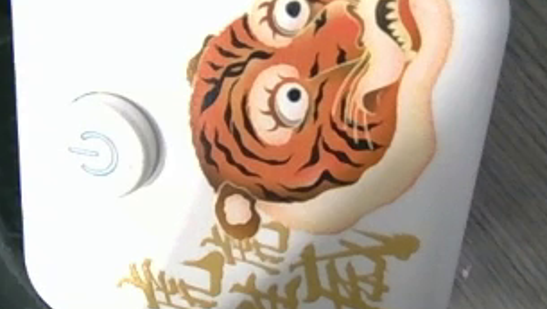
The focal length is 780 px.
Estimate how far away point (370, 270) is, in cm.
9.3
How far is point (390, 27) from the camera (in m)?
0.082
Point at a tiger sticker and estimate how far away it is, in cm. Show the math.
Position in the image: (316, 70)
Endpoints: (190, 114), (431, 96)
Size in pixels = sqrt((431 - 190)^2 + (114 - 96)^2) = 242 px
Real size: about 2.7 cm
Depth = focal length * real size / size in pixels = 780 * 2.7 / 242 = 8.7 cm
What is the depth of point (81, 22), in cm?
8.6
